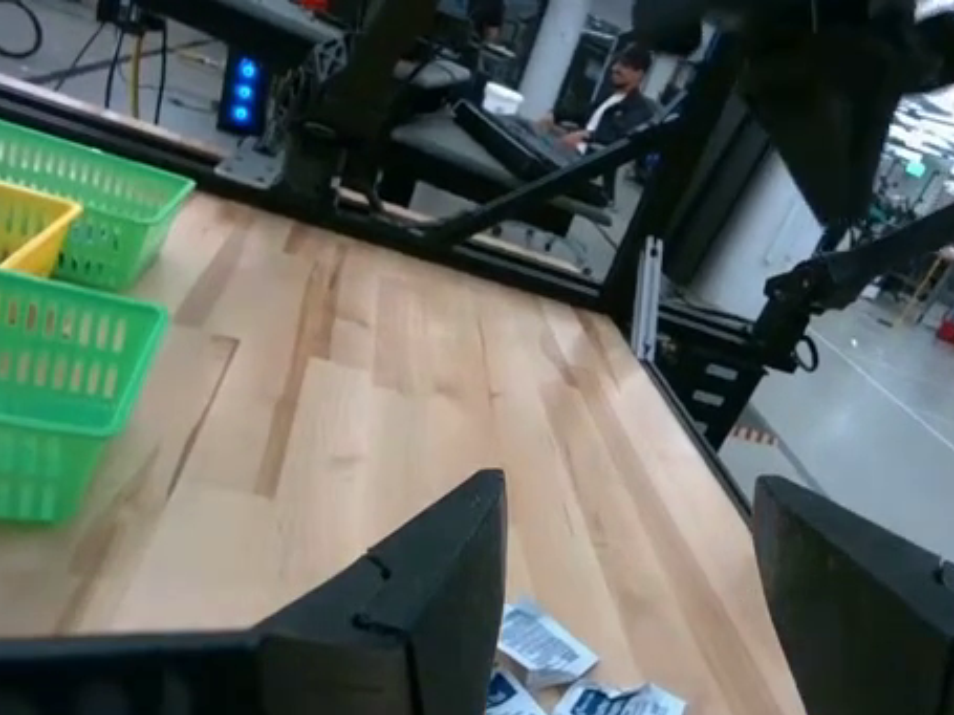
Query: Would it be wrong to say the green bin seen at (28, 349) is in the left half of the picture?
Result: no
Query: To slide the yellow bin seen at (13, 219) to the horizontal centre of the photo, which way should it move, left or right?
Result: right
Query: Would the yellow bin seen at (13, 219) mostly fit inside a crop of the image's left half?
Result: yes
